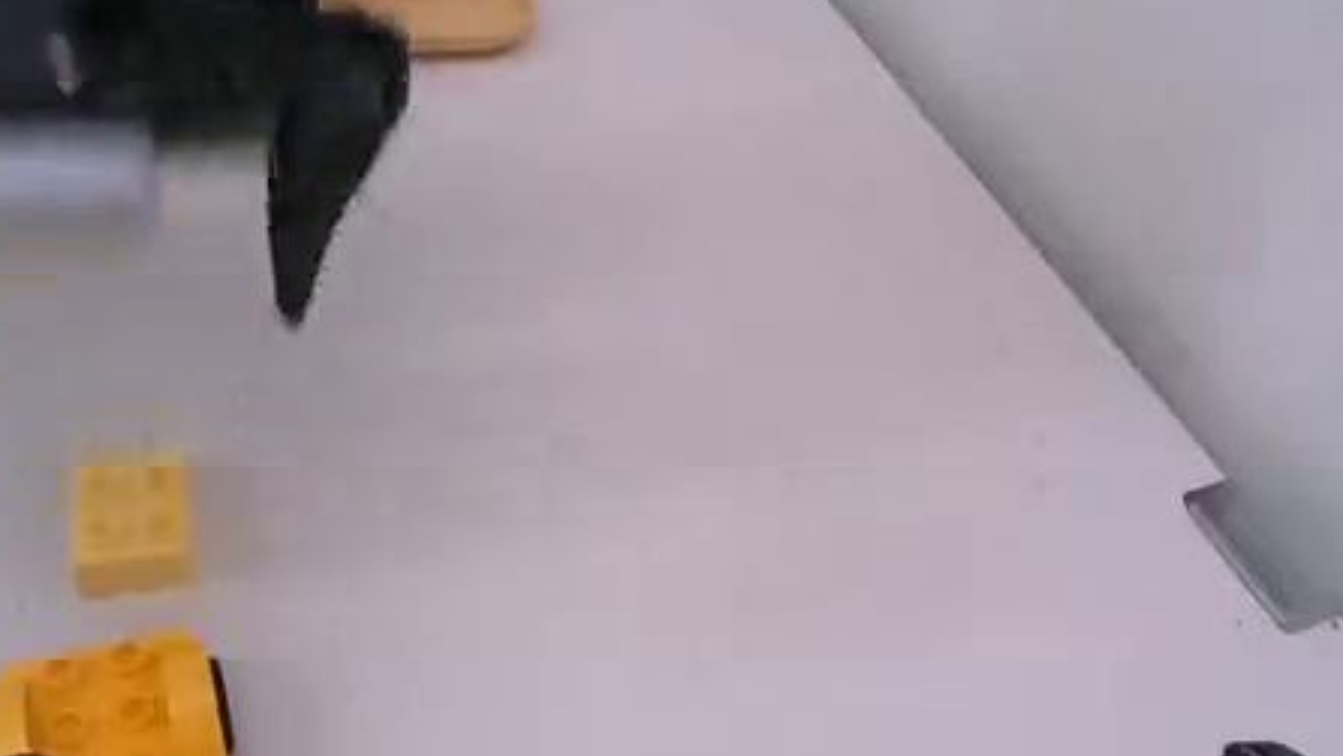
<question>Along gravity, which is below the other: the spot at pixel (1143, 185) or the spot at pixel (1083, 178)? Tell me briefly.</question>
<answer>It's the spot at pixel (1083, 178).</answer>
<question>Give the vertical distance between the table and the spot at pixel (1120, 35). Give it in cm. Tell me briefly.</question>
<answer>Its height is 8.8 centimeters.</answer>
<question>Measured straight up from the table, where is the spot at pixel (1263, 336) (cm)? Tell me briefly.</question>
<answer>Its height is 4.0 centimeters.</answer>
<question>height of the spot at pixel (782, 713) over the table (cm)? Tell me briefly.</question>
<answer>It's 0.0 centimeters up.</answer>
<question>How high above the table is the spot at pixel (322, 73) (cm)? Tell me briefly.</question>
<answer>Its height is 17.9 centimeters.</answer>
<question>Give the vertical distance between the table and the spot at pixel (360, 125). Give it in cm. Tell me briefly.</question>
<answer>It's 16.4 centimeters up.</answer>
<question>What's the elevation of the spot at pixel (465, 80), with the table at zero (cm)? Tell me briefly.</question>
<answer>Its height is 0.0 centimeters.</answer>
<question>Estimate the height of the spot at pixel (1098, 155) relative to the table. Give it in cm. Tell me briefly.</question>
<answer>Its height is 3.9 centimeters.</answer>
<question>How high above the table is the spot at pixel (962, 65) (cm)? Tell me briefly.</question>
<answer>It's 1.7 centimeters up.</answer>
